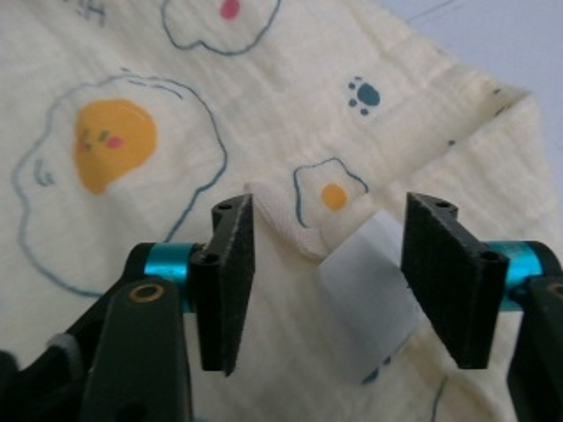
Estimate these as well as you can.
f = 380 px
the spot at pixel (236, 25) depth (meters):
0.167
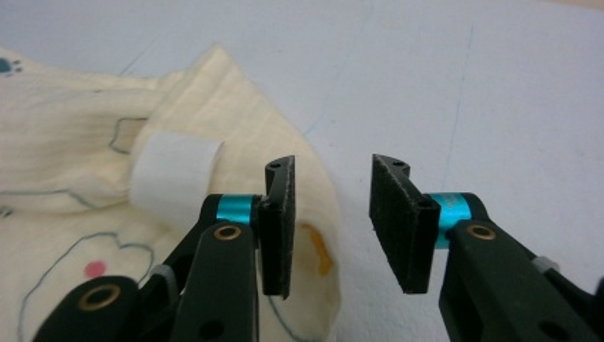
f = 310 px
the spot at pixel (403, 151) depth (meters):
0.161
